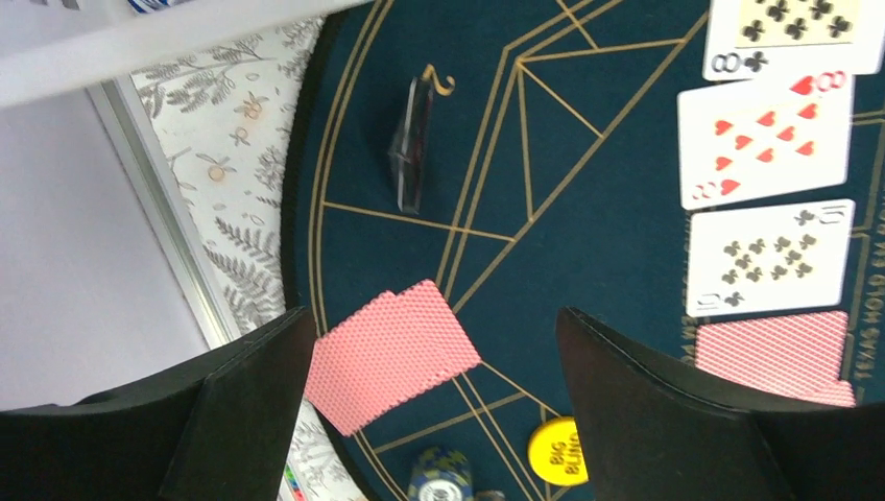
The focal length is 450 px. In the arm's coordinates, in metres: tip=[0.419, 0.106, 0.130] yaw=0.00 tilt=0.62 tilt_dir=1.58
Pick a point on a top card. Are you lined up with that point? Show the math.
Top card: pixel (769, 36)
Where the gripper would land if lowered straight down: (442, 240)
Error right in the picture ≈ 0.163 m
Error up in the picture ≈ 0.106 m
Picture right, in the arm's axes = (cos(yaw), sin(yaw)) = (cos(0.00), sin(0.00)) = (1.000, 0.000)
Picture up, in the arm's axes = (-sin(yaw), cos(yaw)) = (0.000, 1.000)
Move = error right × picture right + error up × picture up = 0.163 × (1.000, 0.000) + 0.106 × (0.000, 1.000) = (0.163, 0.106) m
Target = tip + move = (0.419, 0.106) + (0.163, 0.106) = (0.582, 0.212) m
Length of the move = √(0.163² + 0.106²) = 0.194 m
Lined up (within 0.02 m)? 0.194 ≥ 0.02, so no
